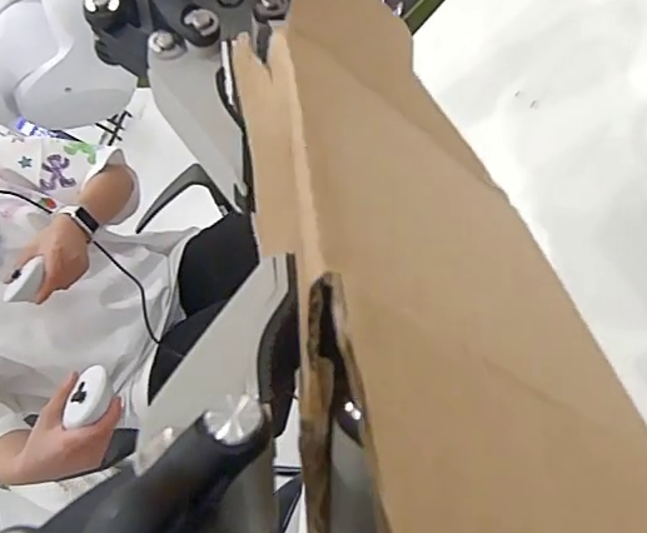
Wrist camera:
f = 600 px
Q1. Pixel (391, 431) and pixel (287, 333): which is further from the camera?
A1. pixel (287, 333)

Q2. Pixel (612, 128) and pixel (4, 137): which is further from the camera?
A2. pixel (4, 137)

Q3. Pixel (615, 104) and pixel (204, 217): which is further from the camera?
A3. pixel (204, 217)

